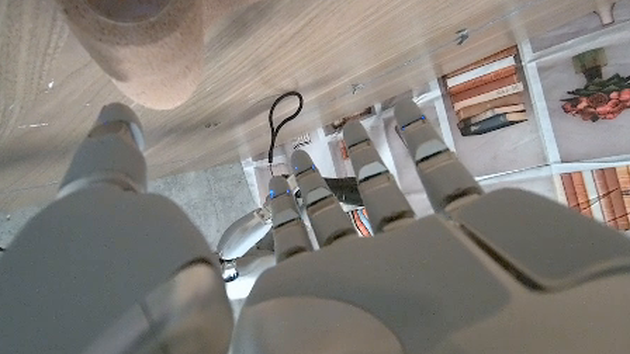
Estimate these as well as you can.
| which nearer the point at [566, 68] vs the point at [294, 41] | The point at [294, 41]. |
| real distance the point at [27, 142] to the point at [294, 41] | 290 mm. |
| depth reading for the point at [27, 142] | 297 mm. |
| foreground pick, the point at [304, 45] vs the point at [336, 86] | The point at [304, 45]. |
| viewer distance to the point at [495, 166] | 701 mm. |
